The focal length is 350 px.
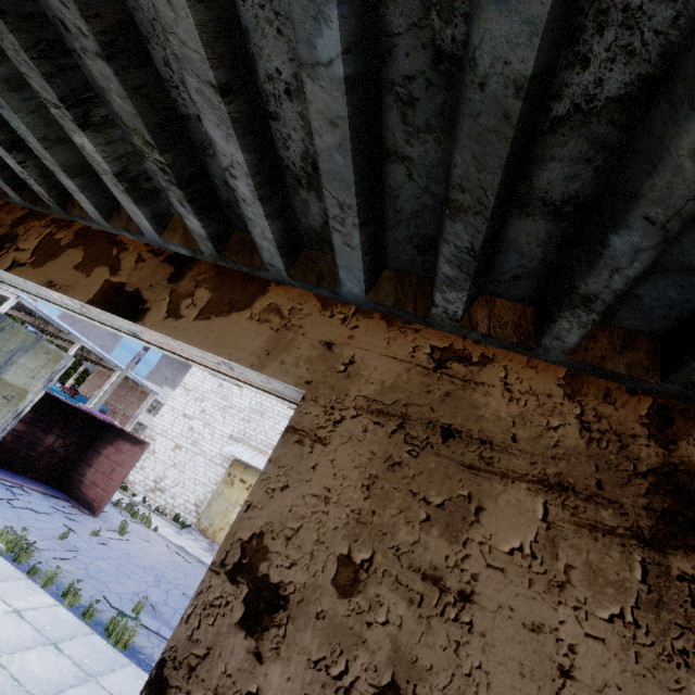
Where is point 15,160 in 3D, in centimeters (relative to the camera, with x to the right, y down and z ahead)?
(-230, -130, 241)

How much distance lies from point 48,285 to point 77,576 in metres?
9.46

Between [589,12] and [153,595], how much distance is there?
1282 cm

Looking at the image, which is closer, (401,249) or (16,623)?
(401,249)

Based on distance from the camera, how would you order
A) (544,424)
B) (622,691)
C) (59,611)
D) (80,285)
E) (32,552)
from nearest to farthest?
(622,691)
(544,424)
(80,285)
(59,611)
(32,552)

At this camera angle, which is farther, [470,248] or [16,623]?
[16,623]

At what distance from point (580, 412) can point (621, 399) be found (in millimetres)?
207

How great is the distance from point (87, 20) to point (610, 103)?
1808mm

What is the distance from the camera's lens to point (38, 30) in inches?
60.4

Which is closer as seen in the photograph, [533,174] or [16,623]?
[533,174]

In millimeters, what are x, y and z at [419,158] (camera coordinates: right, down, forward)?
(278, -731, 1340)

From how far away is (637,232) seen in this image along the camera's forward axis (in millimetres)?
1066

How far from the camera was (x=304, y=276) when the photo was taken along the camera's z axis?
2.09 metres

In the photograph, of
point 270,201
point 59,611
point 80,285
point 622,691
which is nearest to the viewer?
point 622,691

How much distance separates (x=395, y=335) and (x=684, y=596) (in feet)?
4.93

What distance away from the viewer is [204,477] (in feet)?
67.2

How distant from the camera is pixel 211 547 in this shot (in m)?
17.4

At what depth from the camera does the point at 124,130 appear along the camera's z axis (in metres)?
1.93

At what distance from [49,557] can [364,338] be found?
36.8ft

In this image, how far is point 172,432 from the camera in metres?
22.2

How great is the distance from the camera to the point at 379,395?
175cm

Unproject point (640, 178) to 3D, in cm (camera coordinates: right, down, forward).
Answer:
(82, -47, 98)

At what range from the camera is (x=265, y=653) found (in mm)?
1279
